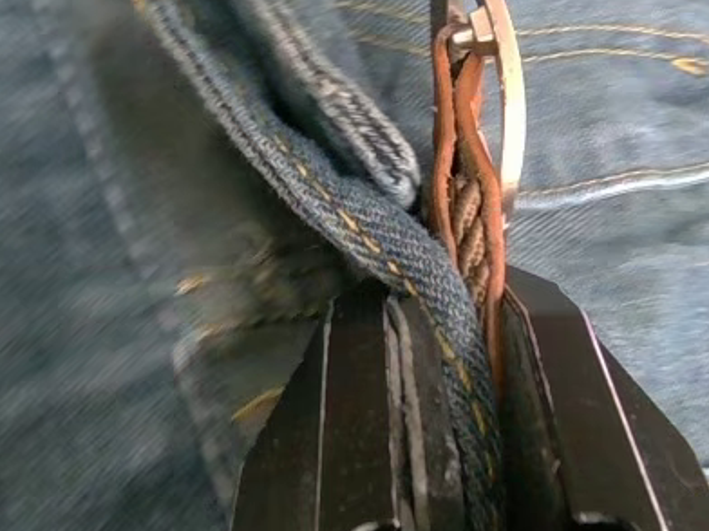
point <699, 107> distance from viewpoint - 169 mm
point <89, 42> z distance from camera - 117 mm
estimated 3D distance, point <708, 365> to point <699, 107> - 70 mm
